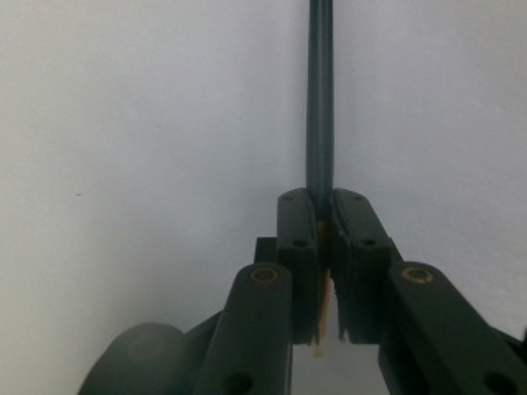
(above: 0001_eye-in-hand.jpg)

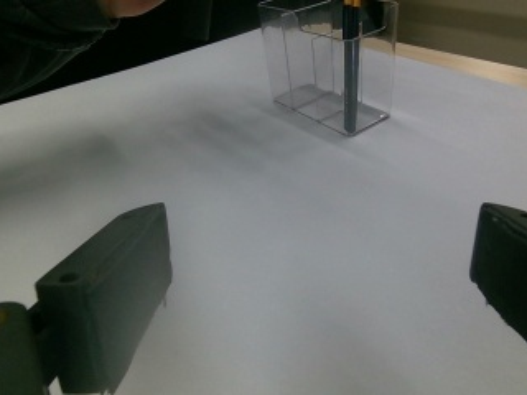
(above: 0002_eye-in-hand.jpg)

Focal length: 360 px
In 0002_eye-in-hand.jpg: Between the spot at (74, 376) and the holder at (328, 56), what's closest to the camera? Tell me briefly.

The nearer one is the spot at (74, 376).

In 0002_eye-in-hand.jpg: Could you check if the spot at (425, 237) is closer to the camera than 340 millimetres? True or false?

true

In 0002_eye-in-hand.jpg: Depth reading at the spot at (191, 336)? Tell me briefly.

Approximately 191 millimetres.

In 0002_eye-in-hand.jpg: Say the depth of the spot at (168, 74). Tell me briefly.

Looks like 528 millimetres.

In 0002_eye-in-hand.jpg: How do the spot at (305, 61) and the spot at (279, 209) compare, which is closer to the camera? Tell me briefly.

The spot at (279, 209) is nearer the lens.

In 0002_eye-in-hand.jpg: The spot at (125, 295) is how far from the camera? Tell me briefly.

74 millimetres from the camera.

